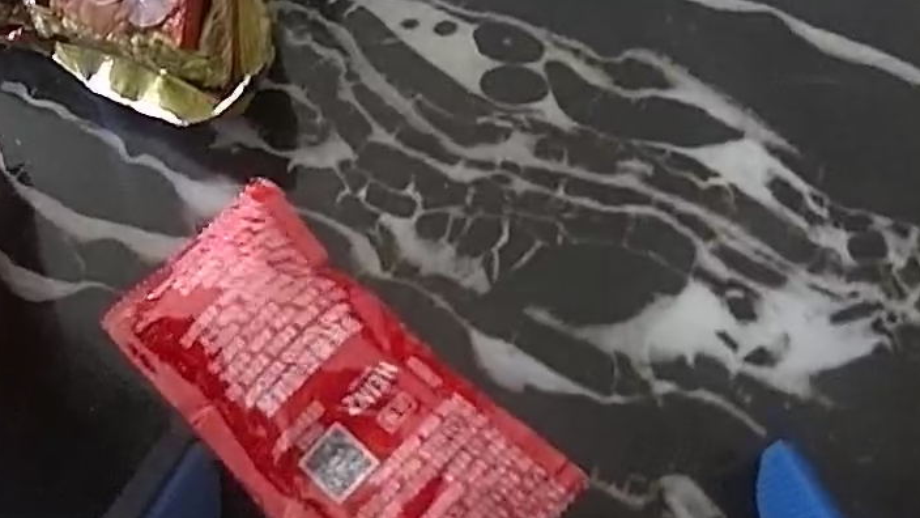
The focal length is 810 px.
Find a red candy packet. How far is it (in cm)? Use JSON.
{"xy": [412, 491], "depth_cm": 11.8}
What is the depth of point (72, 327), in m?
0.131
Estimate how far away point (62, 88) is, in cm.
15.5
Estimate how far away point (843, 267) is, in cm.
13.6
